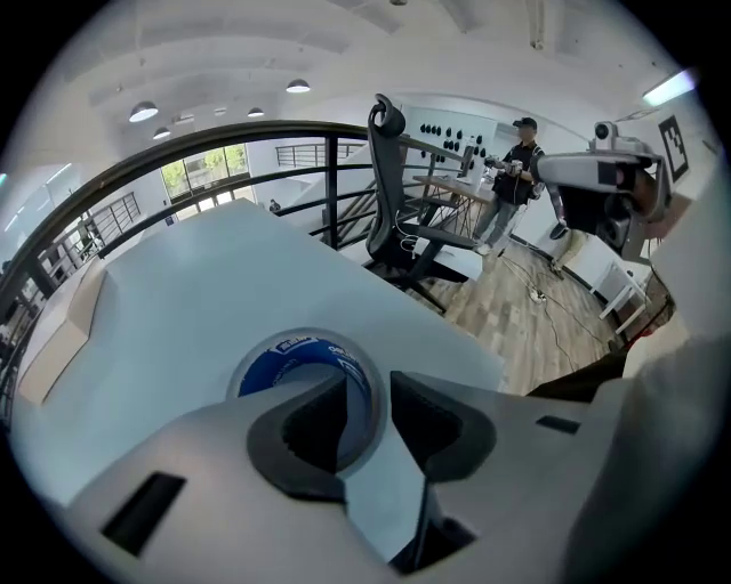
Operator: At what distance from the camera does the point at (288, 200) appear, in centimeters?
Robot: 567.3 centimeters
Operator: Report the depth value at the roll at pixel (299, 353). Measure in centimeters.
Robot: 11.9 centimeters
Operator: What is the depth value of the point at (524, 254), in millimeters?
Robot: 2083 millimeters
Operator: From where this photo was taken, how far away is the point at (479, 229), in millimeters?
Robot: 1782 millimeters
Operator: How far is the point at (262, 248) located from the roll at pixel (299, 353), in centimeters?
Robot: 22.5 centimeters
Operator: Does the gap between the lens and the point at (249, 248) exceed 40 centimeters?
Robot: no
